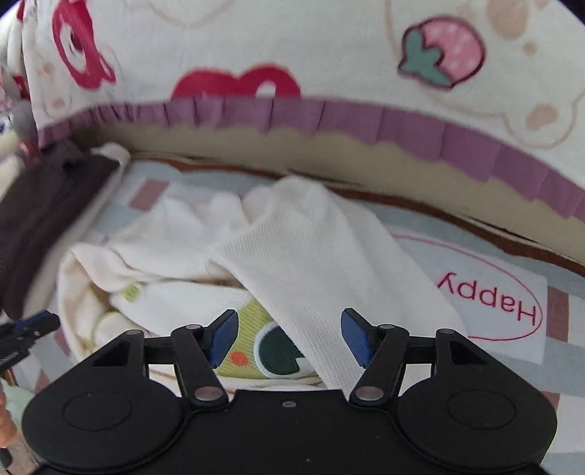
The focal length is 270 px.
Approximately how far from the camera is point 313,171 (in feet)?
1.053

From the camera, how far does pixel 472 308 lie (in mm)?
216

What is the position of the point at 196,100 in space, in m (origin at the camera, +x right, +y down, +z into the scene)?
(-0.113, -0.198, 0.290)

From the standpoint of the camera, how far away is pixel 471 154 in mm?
196

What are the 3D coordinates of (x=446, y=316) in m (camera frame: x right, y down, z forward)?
(0.146, 0.055, 0.215)

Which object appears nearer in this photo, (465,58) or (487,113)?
(465,58)

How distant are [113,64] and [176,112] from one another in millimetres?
145

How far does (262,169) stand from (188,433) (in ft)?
1.152

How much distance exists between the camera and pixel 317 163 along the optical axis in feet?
1.004

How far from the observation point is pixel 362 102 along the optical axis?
0.213m

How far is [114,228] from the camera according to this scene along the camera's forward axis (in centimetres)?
38.0

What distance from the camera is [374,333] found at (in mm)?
94

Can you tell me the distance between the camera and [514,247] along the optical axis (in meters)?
0.232

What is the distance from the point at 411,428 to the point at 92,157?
0.538 metres

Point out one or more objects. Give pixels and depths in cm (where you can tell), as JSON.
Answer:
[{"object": "crumpled cream garment", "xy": [299, 256]}, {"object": "purple frill", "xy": [366, 120], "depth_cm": 22.8}]

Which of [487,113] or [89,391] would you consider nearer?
[89,391]

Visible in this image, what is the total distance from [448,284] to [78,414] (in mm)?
282
